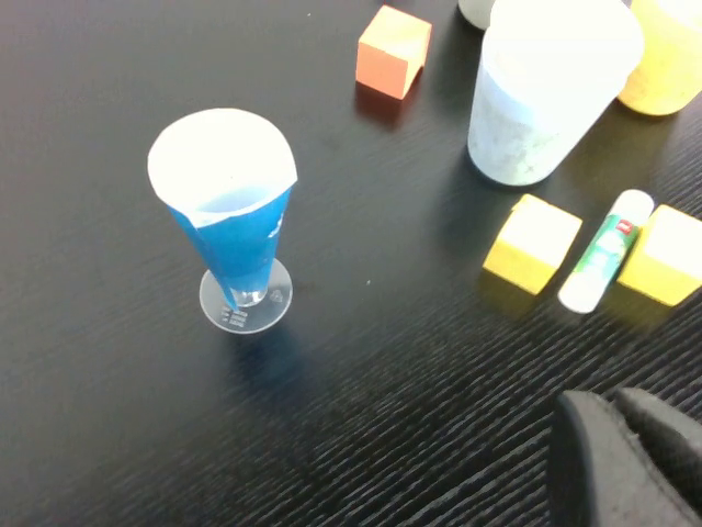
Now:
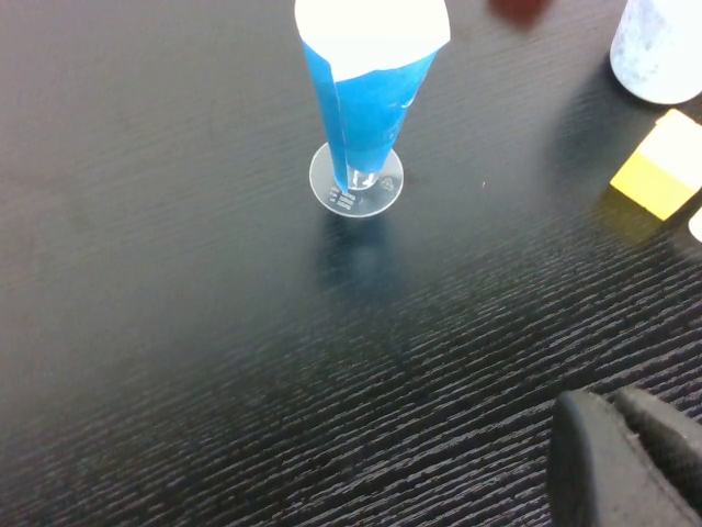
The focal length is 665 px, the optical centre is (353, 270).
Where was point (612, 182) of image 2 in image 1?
[485, 266]
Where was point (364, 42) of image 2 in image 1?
[216, 192]
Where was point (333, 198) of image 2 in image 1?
[226, 317]
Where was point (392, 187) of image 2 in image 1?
[281, 298]
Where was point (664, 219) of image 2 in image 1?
[536, 293]
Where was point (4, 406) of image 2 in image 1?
out of view
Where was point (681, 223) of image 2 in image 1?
[552, 295]
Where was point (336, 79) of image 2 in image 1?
[197, 227]
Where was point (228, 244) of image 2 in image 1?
[123, 379]
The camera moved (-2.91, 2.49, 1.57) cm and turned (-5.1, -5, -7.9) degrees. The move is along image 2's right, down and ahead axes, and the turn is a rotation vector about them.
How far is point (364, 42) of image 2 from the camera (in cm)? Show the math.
Same point in image 1: (216, 192)
Lens distortion: small
With the camera's turn undone = (216, 192) rotated by (5.1, 5, 7.9) degrees = (290, 119)
Shift in y = 119 - 42 = 77 px
Pixels from centre = 119 - 270 = -151 px
Depth = (focal length · move down - pixels from centre · move ahead) / shift = (665 · 2.49 - (-151) · 1.57) / 77 = (1655.85 - (-237.07)) / 77 = 1892.92 / 77 = 24.6 cm
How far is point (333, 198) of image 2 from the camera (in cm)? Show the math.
Same point in image 1: (226, 317)
Lens distortion: small
With the camera's turn undone = (226, 317) rotated by (5.1, 5, 7.9) degrees = (284, 244)
Shift in x = 284 - 333 = -49 px
Pixels from centre = 284 - 353 = -69 px
Depth = (focal length · move right - pixels from centre · move ahead) / shift = (665 · (-2.91) - (-69) · 1.57) / (-49) = (-1935.15 - (-108.33)) / (-49) = -1826.82 / (-49) = 37.3 cm
